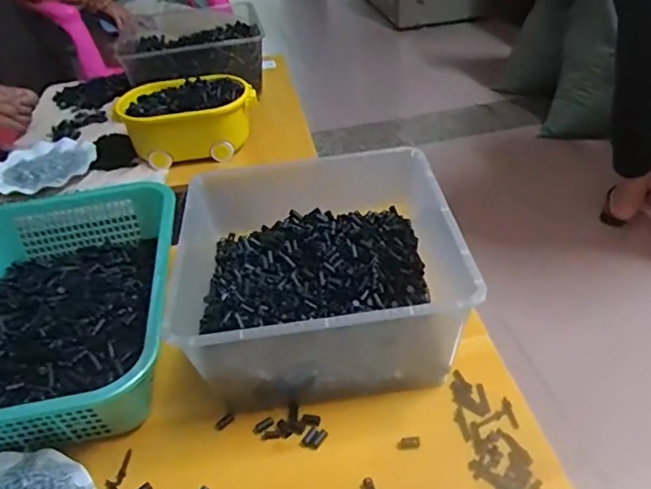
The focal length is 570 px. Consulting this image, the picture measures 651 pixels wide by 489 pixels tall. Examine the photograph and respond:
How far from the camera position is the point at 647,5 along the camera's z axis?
48.72 inches

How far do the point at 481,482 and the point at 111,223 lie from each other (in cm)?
60.6

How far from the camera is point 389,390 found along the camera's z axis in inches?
23.74

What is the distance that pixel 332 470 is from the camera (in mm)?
546

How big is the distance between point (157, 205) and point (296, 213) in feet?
0.647

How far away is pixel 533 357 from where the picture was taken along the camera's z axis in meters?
1.238

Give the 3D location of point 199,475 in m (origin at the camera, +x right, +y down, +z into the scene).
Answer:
(-0.121, 0.221, 0.551)

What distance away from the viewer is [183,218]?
66.2 cm

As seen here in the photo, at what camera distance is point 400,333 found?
0.611 m

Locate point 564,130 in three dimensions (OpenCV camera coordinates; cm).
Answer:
(82.3, -39.0, 196.1)

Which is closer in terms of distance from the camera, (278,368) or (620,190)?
(278,368)

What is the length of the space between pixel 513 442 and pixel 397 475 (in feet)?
0.388

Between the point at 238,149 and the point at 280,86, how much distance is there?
15.64 inches

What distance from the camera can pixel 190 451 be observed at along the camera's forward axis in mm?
579

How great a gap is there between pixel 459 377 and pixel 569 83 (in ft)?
5.214

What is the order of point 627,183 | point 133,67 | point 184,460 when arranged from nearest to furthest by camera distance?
point 184,460
point 133,67
point 627,183

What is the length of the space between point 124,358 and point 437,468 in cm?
33.6

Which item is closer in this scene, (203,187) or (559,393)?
(203,187)

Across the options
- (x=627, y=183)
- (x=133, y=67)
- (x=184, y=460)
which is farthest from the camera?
(x=627, y=183)

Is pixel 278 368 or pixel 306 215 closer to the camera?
pixel 278 368

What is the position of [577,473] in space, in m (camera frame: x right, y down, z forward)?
(0.465, 0.421, 1.056)

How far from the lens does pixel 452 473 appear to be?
1.765 feet

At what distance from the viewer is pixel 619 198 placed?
158.1 centimetres
